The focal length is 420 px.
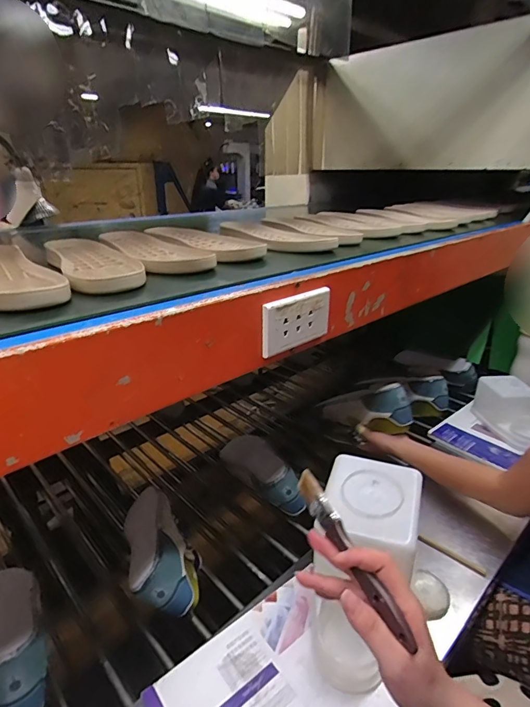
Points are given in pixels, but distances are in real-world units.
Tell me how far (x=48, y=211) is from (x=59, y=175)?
10.3 centimetres

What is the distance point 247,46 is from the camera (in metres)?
1.563

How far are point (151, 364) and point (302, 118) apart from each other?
1323 millimetres

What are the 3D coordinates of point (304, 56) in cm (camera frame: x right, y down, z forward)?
(13.8, -104.2, 146.0)

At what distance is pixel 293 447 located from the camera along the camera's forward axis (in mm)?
1478

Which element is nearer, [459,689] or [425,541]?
[459,689]

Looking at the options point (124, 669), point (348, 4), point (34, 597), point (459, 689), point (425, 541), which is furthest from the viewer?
point (124, 669)

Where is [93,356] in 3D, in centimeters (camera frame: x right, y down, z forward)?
(-15.4, 0.3, 37.4)

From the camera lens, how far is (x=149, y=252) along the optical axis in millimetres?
687

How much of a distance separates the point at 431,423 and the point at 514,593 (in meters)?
0.544

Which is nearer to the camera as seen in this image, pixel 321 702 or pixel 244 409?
pixel 321 702

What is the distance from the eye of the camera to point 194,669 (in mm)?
542

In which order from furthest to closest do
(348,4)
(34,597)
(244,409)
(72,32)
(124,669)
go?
(244,409) → (72,32) → (124,669) → (34,597) → (348,4)

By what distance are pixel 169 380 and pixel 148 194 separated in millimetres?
2416

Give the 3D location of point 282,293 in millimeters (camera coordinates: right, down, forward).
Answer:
(22, -74, 518)

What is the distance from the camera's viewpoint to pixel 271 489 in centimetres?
79.8

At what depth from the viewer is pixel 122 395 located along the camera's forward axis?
0.405 meters

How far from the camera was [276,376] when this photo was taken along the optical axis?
4.720ft

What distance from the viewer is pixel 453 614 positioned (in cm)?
64.7

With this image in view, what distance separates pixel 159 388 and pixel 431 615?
524 mm

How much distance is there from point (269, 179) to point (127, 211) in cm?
119.6

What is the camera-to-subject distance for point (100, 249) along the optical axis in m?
0.660

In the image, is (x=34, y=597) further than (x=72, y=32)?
No
